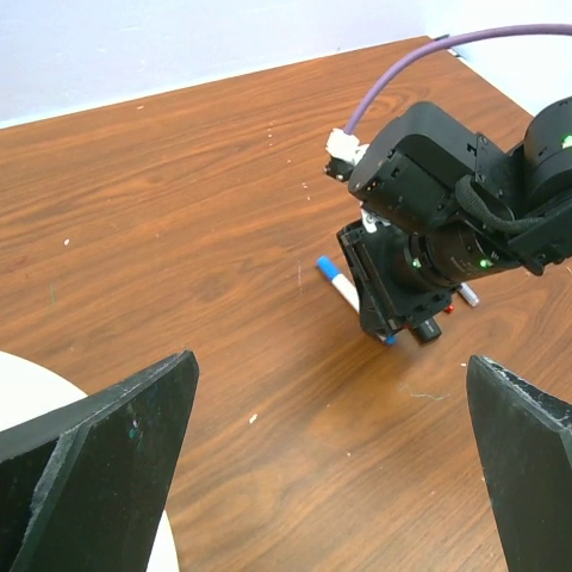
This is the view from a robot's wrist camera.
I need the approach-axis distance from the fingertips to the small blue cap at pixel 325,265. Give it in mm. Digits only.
278

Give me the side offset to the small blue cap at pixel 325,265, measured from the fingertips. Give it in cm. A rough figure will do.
2 left

